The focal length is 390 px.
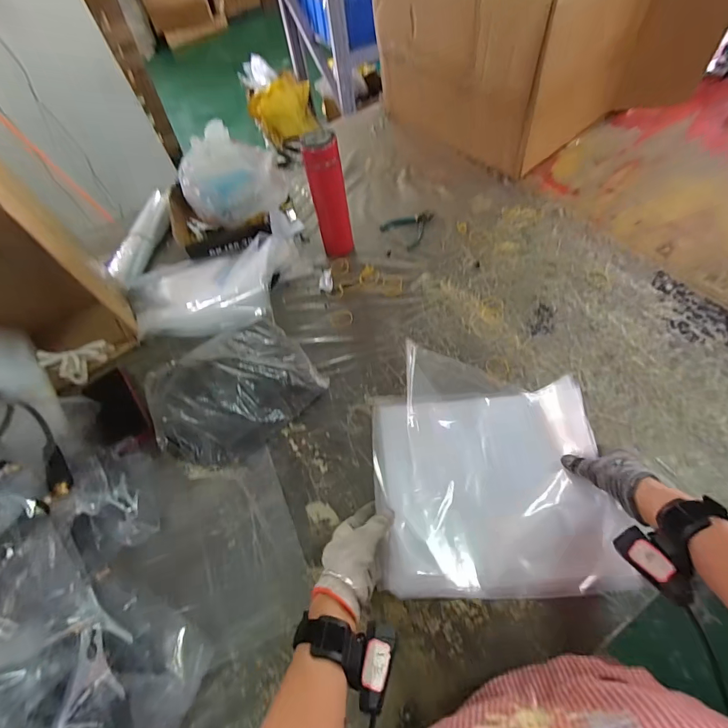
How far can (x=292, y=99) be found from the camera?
2042 mm

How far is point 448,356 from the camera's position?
66.2 centimetres

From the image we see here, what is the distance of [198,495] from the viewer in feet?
1.882

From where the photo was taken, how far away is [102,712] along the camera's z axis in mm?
410

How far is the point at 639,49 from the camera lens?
912mm

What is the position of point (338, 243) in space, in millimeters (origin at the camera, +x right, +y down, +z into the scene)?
(-53, -250, 802)

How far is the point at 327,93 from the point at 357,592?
249.3cm

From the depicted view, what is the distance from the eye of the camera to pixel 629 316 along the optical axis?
0.670 metres

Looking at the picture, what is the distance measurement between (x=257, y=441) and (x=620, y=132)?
1106 mm

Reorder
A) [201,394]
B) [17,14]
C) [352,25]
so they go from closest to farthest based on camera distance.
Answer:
1. [201,394]
2. [17,14]
3. [352,25]

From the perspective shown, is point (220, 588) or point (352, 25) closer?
point (220, 588)

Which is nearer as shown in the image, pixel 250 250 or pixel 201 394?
pixel 201 394

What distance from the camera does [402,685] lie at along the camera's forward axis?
439 millimetres

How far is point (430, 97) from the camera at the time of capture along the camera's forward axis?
929 mm

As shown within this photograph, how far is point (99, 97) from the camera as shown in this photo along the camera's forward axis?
1193mm

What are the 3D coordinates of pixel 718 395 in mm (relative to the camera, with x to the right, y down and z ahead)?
(533, 48, 582)

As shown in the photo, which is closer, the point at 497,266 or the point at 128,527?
the point at 128,527

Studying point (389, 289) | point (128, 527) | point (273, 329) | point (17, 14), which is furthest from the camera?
point (17, 14)

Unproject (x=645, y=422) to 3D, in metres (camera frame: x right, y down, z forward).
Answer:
(0.417, 0.087, 0.573)

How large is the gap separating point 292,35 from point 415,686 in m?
2.762

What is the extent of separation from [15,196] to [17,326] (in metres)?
0.368

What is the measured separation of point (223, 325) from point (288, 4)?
2.161 meters

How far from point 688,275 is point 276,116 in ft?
7.131
